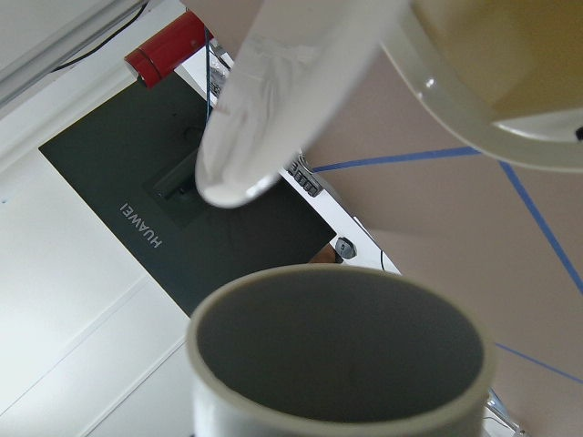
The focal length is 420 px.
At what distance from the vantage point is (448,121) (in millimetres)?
192

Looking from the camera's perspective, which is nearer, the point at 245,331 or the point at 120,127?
the point at 245,331

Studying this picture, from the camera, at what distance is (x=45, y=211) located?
2.304 m

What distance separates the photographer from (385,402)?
5.96 inches

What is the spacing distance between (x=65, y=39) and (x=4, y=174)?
2003mm

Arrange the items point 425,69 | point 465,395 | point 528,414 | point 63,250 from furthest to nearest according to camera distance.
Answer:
point 63,250 → point 528,414 → point 425,69 → point 465,395

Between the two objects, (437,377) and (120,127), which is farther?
(120,127)

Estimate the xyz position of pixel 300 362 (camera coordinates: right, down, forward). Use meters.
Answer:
(0.003, 0.054, 0.155)

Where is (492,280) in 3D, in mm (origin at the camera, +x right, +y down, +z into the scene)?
(268, 86, 566)

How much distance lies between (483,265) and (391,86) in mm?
277

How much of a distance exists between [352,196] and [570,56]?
0.547 meters

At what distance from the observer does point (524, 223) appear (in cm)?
42.7

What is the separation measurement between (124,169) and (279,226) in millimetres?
320

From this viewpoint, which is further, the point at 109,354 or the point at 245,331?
the point at 109,354

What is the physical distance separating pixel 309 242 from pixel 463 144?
449 mm

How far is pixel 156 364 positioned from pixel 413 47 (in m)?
2.643

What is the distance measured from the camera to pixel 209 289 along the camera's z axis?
0.779 m

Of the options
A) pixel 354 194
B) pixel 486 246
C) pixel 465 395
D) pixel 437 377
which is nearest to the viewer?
pixel 465 395

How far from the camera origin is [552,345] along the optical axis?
568mm

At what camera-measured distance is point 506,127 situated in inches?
7.11

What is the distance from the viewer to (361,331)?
0.153 metres

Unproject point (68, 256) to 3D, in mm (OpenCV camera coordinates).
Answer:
(-1249, 219, 2349)

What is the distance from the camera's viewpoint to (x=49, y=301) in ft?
7.597
